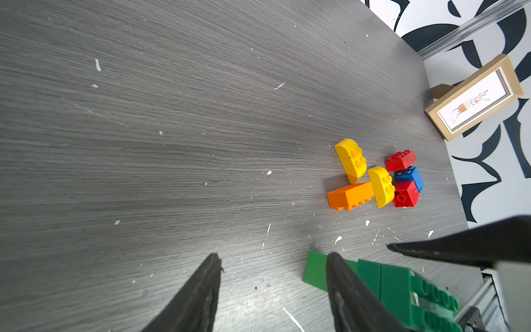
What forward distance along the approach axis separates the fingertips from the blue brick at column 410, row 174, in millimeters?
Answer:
Roughly 242 millimeters.
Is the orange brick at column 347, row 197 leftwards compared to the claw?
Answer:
no
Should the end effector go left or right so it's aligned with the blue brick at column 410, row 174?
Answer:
Easy: right.
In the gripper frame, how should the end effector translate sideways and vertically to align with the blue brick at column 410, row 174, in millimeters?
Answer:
Aligning the claw with the blue brick at column 410, row 174 in the gripper's frame takes 267 millimeters to the right and 96 millimeters down.
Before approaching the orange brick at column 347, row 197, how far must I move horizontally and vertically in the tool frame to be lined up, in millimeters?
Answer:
Move the gripper 96 millimeters to the right and 56 millimeters down.
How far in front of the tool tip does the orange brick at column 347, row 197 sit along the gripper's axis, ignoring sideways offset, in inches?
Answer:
Something like 4.9 inches.
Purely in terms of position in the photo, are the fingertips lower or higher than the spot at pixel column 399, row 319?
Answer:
The fingertips are higher in the photo.
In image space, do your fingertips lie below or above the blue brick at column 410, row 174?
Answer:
The fingertips appear below the blue brick at column 410, row 174 in the frame.
